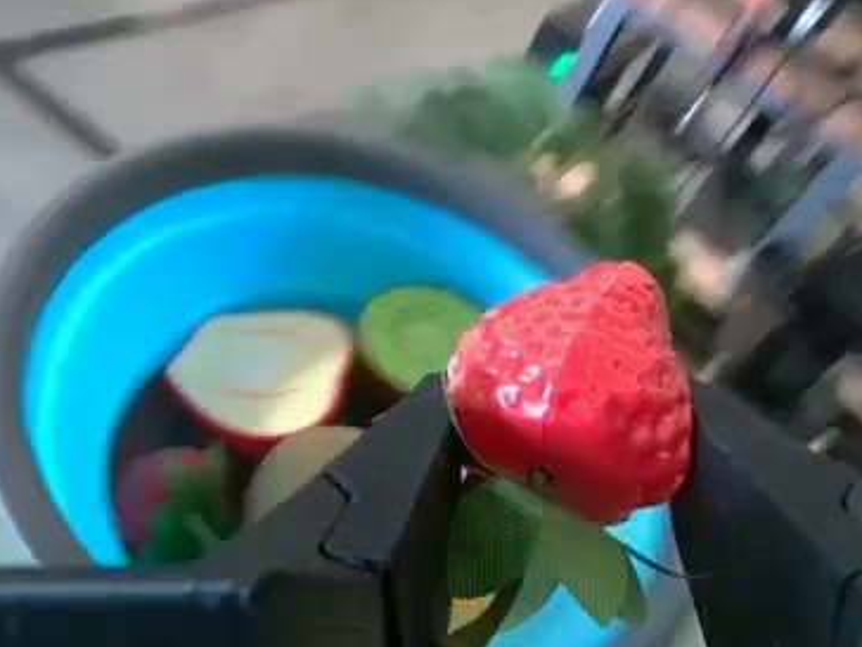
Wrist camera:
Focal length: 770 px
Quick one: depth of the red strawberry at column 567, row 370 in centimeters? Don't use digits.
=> Nine centimetres
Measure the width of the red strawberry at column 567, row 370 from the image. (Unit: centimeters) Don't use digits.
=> Three centimetres
